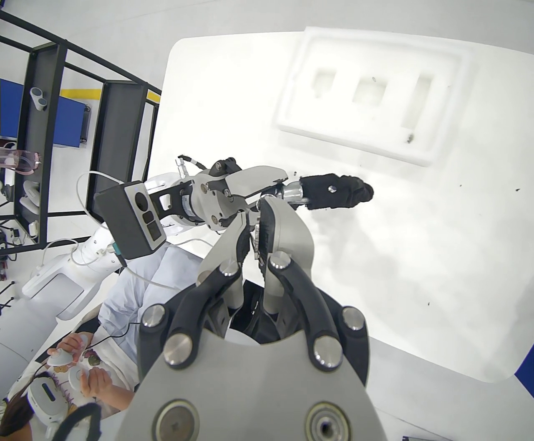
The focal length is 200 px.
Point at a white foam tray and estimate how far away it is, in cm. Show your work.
Pixel: (375, 54)
Opposite edges: (292, 65), (455, 107)
Span in the image = sqrt((455 - 292)**2 + (107 - 65)**2) = 168 px
Physical span ~ 31.3 cm
Depth = focal length * physical span / span in the image = 200 * 31.3 / 168 = 37.3 cm
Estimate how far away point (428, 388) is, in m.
0.85
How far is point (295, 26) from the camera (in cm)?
108.9
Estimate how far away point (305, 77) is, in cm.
40.3
